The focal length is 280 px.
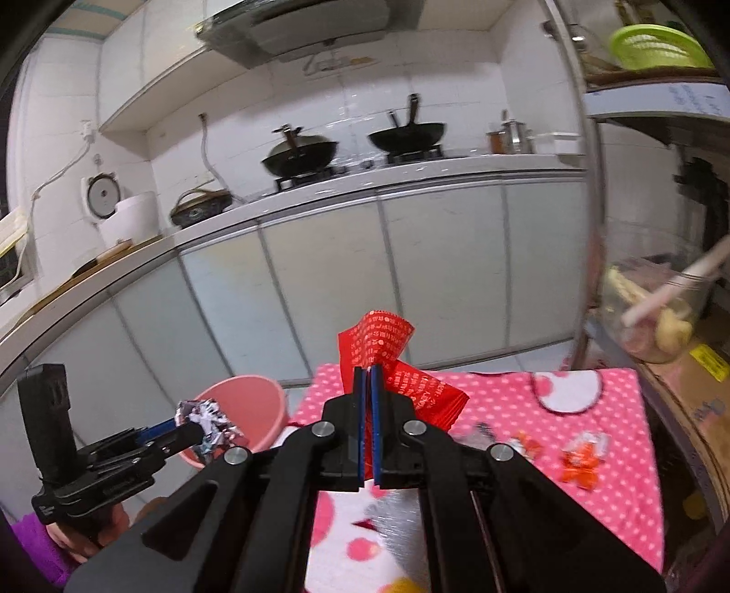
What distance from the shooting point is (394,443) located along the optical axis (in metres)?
0.075

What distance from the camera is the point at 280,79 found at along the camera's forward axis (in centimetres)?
105.1

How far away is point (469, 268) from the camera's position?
34.32 inches

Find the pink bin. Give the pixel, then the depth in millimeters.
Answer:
[249, 406], 506 millimeters

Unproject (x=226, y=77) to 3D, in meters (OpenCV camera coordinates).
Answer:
(-0.755, -1.209, 1.019)

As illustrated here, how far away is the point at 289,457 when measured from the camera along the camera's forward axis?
0.065 metres

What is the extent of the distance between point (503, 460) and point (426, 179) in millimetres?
817

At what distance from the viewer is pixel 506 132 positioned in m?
0.866

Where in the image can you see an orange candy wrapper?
(585,461)

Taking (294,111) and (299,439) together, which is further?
(294,111)

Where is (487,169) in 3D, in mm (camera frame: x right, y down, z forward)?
(367, -396, 723)

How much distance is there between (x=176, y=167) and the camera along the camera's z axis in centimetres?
124.6

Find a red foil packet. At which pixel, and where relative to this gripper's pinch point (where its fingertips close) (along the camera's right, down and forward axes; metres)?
(388, 345), offset (0.009, -0.015, 0.002)

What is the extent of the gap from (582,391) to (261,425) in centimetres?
58.0

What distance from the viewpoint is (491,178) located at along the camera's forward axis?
741 millimetres

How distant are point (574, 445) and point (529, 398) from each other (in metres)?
0.108

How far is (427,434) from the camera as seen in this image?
0.248 ft

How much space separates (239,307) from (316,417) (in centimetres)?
73.5

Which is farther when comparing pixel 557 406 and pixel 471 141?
pixel 471 141

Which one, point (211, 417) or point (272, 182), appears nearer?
point (211, 417)
